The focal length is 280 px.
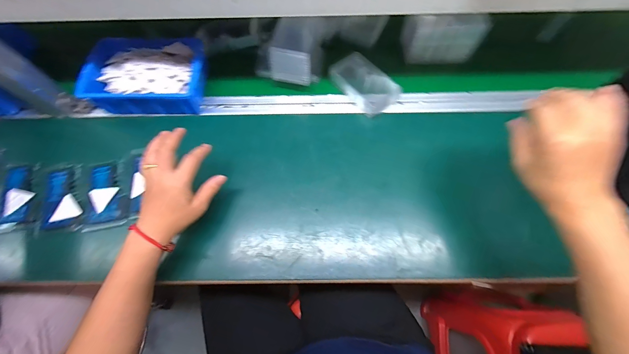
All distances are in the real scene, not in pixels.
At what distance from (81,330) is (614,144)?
2.112ft

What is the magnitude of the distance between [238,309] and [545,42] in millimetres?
1030

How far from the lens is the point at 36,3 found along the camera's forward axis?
0.423 metres

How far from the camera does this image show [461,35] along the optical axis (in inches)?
20.49

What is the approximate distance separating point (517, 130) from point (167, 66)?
551 mm

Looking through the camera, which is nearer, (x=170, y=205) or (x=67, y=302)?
(x=170, y=205)

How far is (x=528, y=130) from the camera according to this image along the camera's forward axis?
32.3 cm

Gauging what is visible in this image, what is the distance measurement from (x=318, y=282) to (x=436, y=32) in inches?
19.04

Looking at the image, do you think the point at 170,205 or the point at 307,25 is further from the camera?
the point at 307,25

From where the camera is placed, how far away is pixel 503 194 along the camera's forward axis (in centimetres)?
45.3

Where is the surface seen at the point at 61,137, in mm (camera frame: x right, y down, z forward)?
(-473, -74, 521)

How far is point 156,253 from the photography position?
374 millimetres

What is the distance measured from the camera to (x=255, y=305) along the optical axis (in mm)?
607

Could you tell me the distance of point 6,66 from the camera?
0.433 meters

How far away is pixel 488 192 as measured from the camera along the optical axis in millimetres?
462

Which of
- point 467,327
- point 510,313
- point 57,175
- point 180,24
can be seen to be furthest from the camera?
point 467,327

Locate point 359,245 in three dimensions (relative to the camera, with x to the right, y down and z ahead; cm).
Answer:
(7.3, 11.1, 45.1)

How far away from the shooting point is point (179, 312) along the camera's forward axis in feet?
3.598

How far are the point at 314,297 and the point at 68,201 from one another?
0.481 meters

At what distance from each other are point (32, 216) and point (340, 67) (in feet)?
1.975

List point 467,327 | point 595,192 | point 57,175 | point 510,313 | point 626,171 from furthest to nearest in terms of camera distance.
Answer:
1. point 467,327
2. point 510,313
3. point 57,175
4. point 626,171
5. point 595,192

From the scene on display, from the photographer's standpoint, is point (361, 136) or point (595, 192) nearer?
point (595, 192)

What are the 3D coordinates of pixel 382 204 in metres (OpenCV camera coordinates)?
(0.116, 0.047, 0.471)
